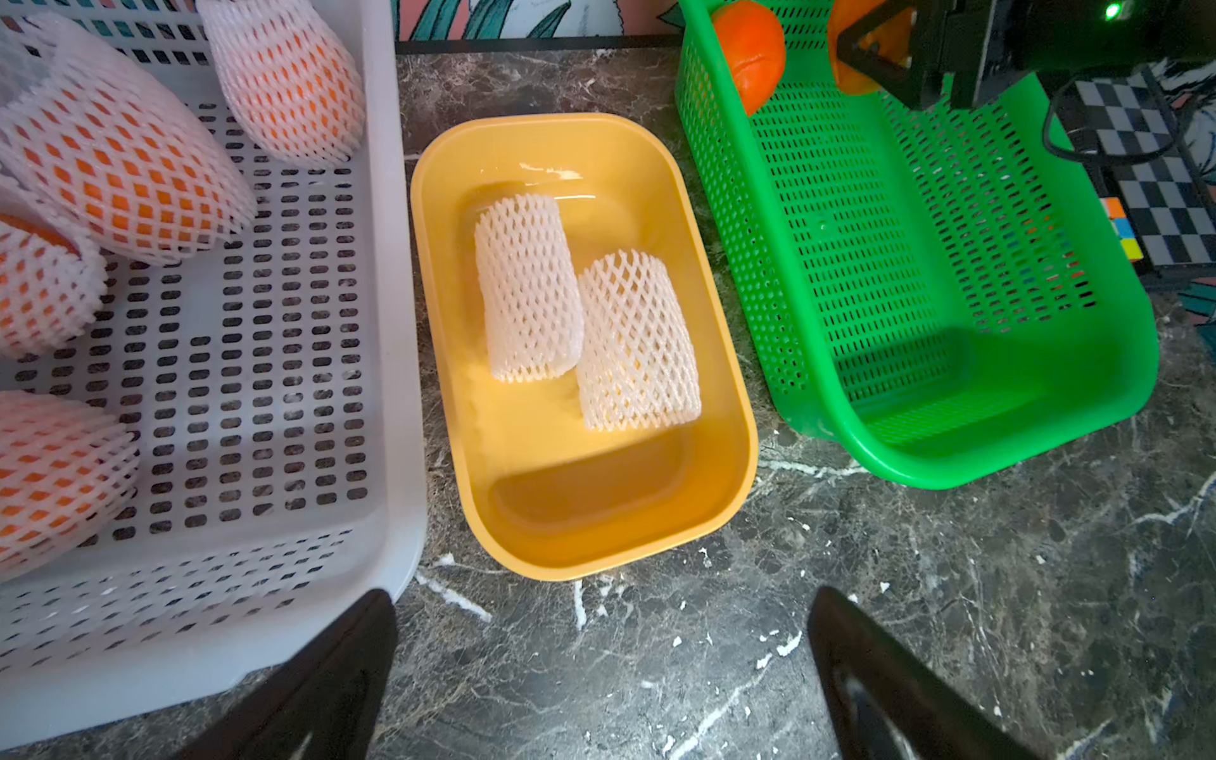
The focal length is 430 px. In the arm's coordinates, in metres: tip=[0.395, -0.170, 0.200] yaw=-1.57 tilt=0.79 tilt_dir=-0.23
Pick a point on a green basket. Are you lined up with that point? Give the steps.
Green basket: at (947, 310)
Where the gripper would land, going straight down: (542, 554)
Error right in the image ≈ 0.351 m
Error up in the image ≈ 0.172 m
Image right, in the arm's axes = (cos(yaw), sin(yaw)) = (cos(-1.57), sin(-1.57)) = (0.001, -1.000)
Image up, in the arm's axes = (-sin(yaw), cos(yaw)) = (1.000, 0.001)
Move = error right * image right + error up * image up = 0.351 * (0.001, -1.000) + 0.172 * (1.000, 0.001) = (0.172, -0.351) m
Goal = tip + move = (0.395, -0.170) + (0.172, -0.351) = (0.567, -0.521) m
Length of the move = sqrt(0.172^2 + (-0.351)^2) = 0.391 m
Lined up (within 0.02 m)? 0.391 >= 0.02, so no
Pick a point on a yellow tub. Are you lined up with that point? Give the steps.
Yellow tub: at (576, 500)
Where the gripper would land, going straight down: (542, 554)
Error right in the image ≈ 0.026 m
Error up in the image ≈ 0.025 m
Image right, in the arm's axes = (cos(yaw), sin(yaw)) = (cos(-1.57), sin(-1.57)) = (0.001, -1.000)
Image up, in the arm's axes = (-sin(yaw), cos(yaw)) = (1.000, 0.001)
Move = error right * image right + error up * image up = 0.026 * (0.001, -1.000) + 0.025 * (1.000, 0.001) = (0.025, -0.026) m
Goal = tip + move = (0.395, -0.170) + (0.025, -0.026) = (0.420, -0.196) m
Length of the move = sqrt(0.025^2 + (-0.026)^2) = 0.036 m
Lined up (within 0.02 m)? 0.036 >= 0.02, so no
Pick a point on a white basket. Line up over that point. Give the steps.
White basket: at (238, 354)
Where the gripper would land, going straight down: (542, 554)
Error right in the image ≈ -0.181 m
Error up in the image ≈ 0.105 m
Image right, in the arm's axes = (cos(yaw), sin(yaw)) = (cos(-1.57), sin(-1.57)) = (0.001, -1.000)
Image up, in the arm's axes = (-sin(yaw), cos(yaw)) = (1.000, 0.001)
Move = error right * image right + error up * image up = -0.181 * (0.001, -1.000) + 0.105 * (1.000, 0.001) = (0.105, 0.181) m
Goal = tip + move = (0.395, -0.170) + (0.105, 0.181) = (0.500, 0.011) m
Length of the move = sqrt(0.105^2 + 0.181^2) = 0.209 m
Lined up already (within 0.02 m)? 0.209 >= 0.02, so no
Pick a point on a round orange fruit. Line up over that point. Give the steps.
Round orange fruit: at (749, 30)
Where the gripper would land, going straight down: (542, 554)
Error right in the image ≈ 0.133 m
Error up in the image ≈ 0.322 m
Image right, in the arm's axes = (cos(yaw), sin(yaw)) = (cos(-1.57), sin(-1.57)) = (0.001, -1.000)
Image up, in the arm's axes = (-sin(yaw), cos(yaw)) = (1.000, 0.001)
Move = error right * image right + error up * image up = 0.133 * (0.001, -1.000) + 0.322 * (1.000, 0.001) = (0.322, -0.133) m
Goal = tip + move = (0.395, -0.170) + (0.322, -0.133) = (0.717, -0.303) m
Length of the move = sqrt(0.322^2 + (-0.133)^2) = 0.348 m
Lined up already (within 0.02 m)? 0.348 >= 0.02, so no
